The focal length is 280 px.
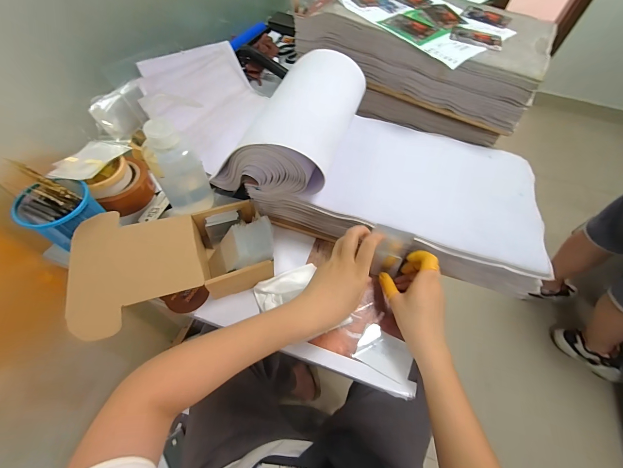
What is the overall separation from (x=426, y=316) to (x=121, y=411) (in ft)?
1.169

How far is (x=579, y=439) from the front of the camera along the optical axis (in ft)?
3.344

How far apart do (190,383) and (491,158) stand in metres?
0.585

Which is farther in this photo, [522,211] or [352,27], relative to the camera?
[352,27]

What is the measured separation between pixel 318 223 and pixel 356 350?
0.196m

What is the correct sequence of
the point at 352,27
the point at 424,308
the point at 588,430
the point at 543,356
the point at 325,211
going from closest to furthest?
the point at 424,308 < the point at 325,211 < the point at 352,27 < the point at 588,430 < the point at 543,356

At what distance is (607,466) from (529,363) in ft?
1.144

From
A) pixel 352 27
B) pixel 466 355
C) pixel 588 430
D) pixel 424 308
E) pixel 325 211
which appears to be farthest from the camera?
pixel 466 355

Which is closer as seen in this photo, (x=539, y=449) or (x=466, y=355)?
(x=539, y=449)

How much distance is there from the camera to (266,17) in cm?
92.5

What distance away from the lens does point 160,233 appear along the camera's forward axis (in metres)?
0.420

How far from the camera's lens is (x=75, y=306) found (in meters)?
0.342

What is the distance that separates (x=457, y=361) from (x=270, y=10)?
65.64 inches

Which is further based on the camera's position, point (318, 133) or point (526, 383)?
point (526, 383)

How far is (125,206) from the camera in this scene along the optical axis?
503 millimetres

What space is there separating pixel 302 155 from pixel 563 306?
4.810 feet

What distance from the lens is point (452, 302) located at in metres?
1.387

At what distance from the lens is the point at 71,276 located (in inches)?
14.33

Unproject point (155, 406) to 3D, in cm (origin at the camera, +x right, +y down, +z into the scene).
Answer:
(-16.0, 17.7, 29.0)

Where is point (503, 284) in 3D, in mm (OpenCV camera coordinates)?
(291, 77, 428)

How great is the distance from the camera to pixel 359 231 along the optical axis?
1.267 ft

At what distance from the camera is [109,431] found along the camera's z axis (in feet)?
0.881

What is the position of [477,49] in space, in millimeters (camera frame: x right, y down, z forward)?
(279, -309, 475)
